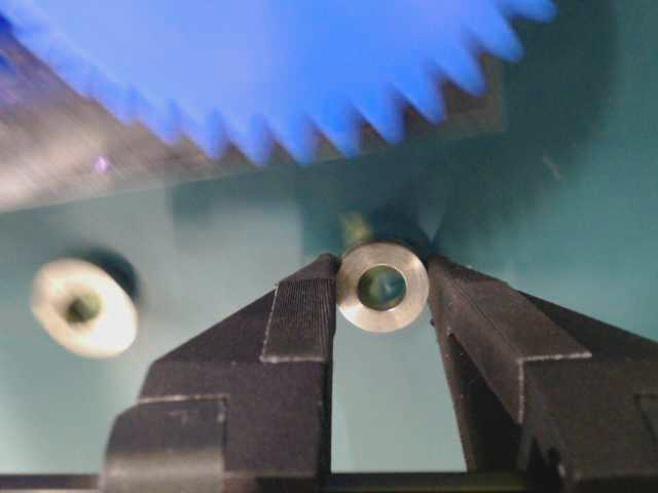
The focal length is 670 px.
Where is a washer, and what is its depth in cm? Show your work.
Location: (382, 285)
Edges: (382, 242), (382, 332)
Size in the image = 332 - 242 = 90 px
Actual size ≈ 2.3 cm
Distance = focal length * actual size / size in the image = 670 * 2.3 / 90 = 17.1 cm
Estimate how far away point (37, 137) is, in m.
0.142
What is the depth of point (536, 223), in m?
0.174
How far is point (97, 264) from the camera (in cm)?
17.8
